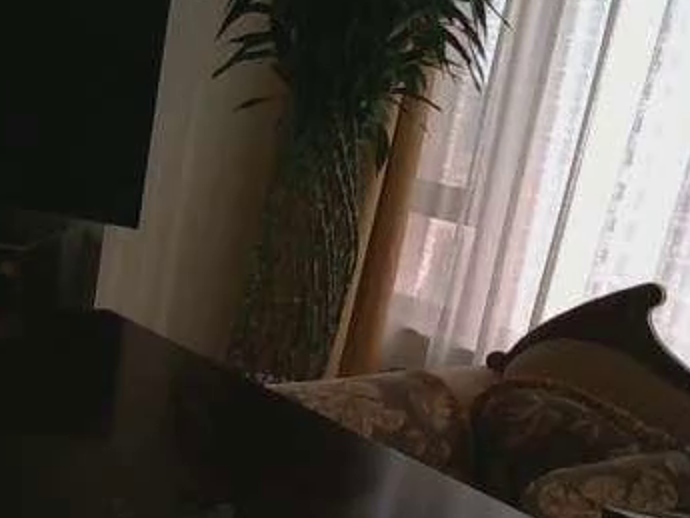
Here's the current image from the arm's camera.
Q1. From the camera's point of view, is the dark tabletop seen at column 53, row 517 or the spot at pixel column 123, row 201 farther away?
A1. The spot at pixel column 123, row 201 is the farther one.

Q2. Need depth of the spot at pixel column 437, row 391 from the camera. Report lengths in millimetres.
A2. Roughly 1623 millimetres from the viewpoint.

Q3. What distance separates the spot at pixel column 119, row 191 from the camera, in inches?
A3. Depth: 95.3 inches.

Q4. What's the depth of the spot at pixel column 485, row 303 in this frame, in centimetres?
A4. About 266.5 centimetres.

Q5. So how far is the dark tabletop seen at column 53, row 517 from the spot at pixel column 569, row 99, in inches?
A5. About 91.9 inches apart.

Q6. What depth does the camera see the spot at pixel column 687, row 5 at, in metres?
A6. 2.250 metres.

